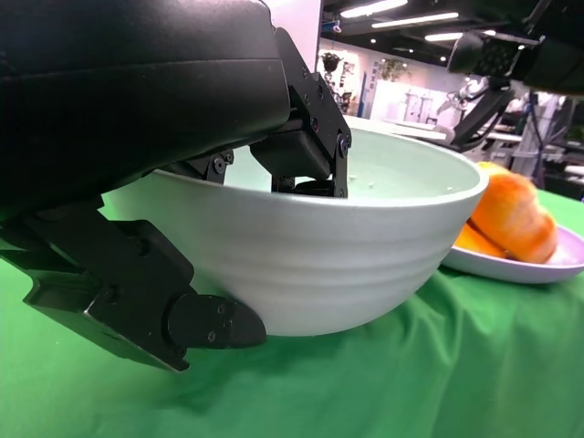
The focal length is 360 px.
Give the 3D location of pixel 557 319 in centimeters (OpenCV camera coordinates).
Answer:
(18.8, 7.2, 25.5)

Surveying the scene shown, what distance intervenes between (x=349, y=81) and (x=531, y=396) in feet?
18.686

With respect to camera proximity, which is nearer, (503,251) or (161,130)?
(161,130)

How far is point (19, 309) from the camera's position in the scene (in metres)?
0.190

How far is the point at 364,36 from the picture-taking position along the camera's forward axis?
5.381m

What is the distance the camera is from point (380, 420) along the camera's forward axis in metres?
0.180

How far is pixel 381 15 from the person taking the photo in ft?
18.135

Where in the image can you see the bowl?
[346, 247]

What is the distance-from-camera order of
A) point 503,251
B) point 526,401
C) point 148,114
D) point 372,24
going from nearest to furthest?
point 148,114
point 526,401
point 503,251
point 372,24

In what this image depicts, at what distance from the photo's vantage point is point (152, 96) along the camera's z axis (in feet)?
0.232

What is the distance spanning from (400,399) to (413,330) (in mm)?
42

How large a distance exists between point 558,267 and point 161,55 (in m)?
0.295

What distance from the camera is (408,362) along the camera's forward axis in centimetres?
20.3

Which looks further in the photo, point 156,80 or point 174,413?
point 174,413

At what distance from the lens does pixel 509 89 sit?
174.9 cm

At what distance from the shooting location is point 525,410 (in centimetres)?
22.7

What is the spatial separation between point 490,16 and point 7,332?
32.7 cm

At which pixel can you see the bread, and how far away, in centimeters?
(510, 214), 27.9 centimeters

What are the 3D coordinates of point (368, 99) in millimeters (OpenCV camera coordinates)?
(1110, -1893, 5620)
